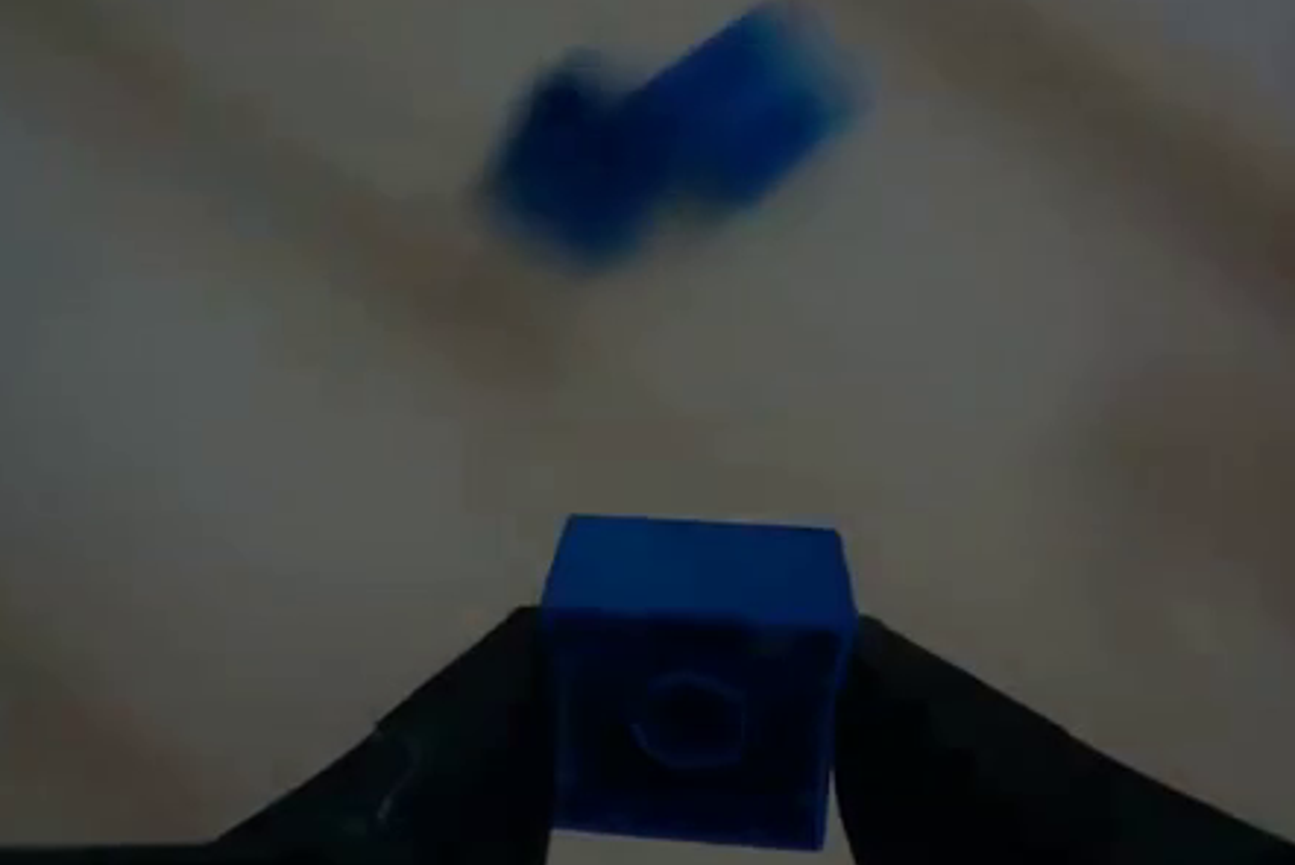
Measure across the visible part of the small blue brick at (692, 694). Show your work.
Actual size ~ 3.3 cm
Endpoints: (683, 837), (705, 522)
Size in pixels = sqrt((705 - 683)**2 + (837 - 522)**2) = 316 px
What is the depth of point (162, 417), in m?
0.210
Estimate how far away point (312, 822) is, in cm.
6.0
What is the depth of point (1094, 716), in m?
0.223
